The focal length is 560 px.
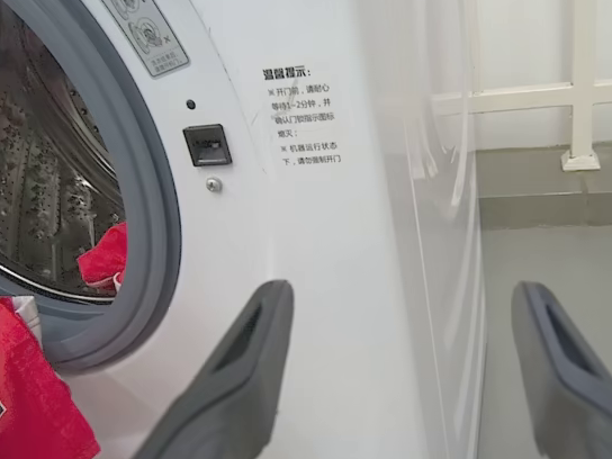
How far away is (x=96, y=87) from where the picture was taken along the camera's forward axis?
30.5cm

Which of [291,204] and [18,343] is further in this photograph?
[18,343]

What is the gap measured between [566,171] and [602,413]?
1.156 m

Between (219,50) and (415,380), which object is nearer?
(219,50)

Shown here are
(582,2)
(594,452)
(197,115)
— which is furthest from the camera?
(582,2)

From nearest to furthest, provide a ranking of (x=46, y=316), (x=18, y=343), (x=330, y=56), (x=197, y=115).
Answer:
(x=330, y=56)
(x=197, y=115)
(x=18, y=343)
(x=46, y=316)

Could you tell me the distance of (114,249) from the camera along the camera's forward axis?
44.4 cm

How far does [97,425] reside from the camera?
45.9 cm

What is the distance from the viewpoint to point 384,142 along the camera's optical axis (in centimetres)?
25.9

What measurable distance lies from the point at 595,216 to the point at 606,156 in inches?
7.77

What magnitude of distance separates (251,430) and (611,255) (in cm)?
100.9

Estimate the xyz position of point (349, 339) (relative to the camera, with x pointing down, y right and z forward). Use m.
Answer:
(0.062, 0.025, 0.311)

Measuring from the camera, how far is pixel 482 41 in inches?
44.89

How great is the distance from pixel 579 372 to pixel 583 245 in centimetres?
101.5

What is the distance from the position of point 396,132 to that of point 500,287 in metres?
0.713

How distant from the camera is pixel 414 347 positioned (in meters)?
0.308

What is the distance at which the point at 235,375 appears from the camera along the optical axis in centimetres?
8.5

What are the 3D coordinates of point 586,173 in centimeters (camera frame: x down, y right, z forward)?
(-11.7, 57.8, 107.4)

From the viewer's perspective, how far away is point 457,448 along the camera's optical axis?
0.438 metres

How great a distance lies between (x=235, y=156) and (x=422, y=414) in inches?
7.32

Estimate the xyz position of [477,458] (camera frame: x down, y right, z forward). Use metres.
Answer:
(0.268, 0.200, 0.615)

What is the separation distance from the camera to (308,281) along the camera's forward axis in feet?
0.981

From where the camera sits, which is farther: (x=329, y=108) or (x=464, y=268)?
(x=464, y=268)
